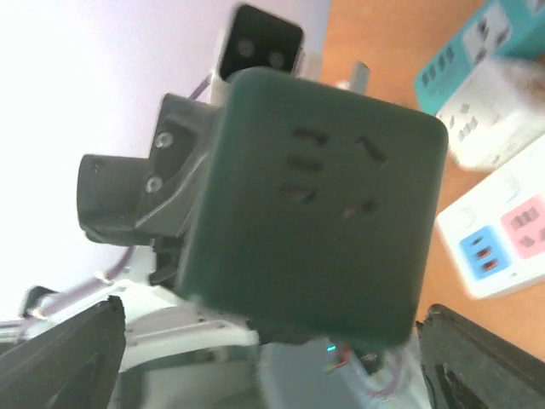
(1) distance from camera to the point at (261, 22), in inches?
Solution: Looks like 7.1 in.
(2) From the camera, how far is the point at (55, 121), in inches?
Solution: I'd estimate 22.5 in.
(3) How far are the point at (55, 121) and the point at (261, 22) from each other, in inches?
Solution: Around 21.0 in, point to point.
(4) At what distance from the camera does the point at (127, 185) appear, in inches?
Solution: That's 9.6 in.
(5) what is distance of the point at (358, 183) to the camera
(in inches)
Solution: Close to 3.1 in.
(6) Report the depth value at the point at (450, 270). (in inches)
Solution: Roughly 12.7 in from the viewpoint.
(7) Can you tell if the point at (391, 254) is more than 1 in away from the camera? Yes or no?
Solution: yes
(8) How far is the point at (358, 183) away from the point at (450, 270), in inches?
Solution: Looks like 11.7 in.
